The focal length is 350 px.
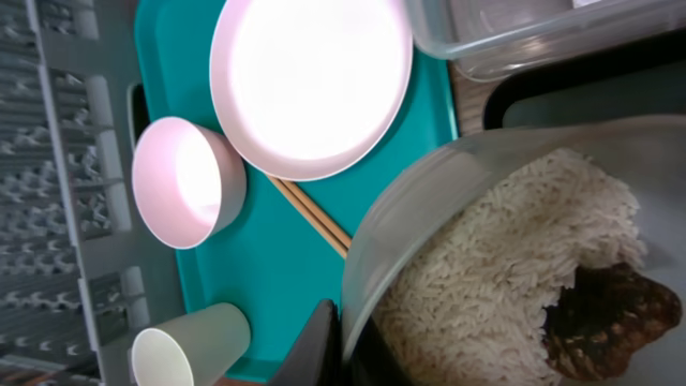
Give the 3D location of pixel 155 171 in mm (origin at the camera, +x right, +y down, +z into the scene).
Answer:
(-182, -20, 342)

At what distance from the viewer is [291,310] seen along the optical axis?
0.33 m

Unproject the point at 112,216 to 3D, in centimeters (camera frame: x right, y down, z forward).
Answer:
(-22.1, 2.4, 33.5)

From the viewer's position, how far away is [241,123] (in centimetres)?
31.9

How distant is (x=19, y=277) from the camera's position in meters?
0.51

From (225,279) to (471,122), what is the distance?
282mm

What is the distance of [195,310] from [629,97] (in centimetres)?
41.4

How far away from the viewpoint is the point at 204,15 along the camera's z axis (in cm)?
34.0

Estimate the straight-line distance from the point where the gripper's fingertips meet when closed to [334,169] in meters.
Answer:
0.19

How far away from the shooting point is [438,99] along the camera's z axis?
24.8 cm

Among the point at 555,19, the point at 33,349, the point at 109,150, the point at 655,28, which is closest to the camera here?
the point at 555,19

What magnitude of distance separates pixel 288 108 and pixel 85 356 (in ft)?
1.39

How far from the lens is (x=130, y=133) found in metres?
0.35

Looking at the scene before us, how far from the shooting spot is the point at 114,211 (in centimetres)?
33.6

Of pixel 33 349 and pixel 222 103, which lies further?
pixel 33 349

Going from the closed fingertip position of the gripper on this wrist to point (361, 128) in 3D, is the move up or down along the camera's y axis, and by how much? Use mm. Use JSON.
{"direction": "up", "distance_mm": 85}

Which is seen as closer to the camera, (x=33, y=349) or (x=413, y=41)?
(x=413, y=41)

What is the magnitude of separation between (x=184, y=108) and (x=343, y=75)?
18.8 cm

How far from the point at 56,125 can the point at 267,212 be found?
19.7 cm

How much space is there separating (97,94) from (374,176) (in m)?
0.28

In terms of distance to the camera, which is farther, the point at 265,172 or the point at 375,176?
the point at 265,172

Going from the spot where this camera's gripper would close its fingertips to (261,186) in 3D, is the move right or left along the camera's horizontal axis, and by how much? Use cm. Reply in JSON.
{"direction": "left", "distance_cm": 7.5}

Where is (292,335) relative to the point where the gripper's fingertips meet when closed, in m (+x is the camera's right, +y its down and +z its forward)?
(-0.046, 0.103, 0.240)

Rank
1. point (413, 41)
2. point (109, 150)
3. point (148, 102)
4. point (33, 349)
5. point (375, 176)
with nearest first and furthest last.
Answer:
point (413, 41), point (375, 176), point (109, 150), point (148, 102), point (33, 349)

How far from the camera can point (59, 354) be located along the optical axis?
464 mm

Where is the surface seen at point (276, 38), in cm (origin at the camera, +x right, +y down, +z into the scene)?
(-5.6, -13.3, 30.2)

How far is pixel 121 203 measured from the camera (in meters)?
0.34
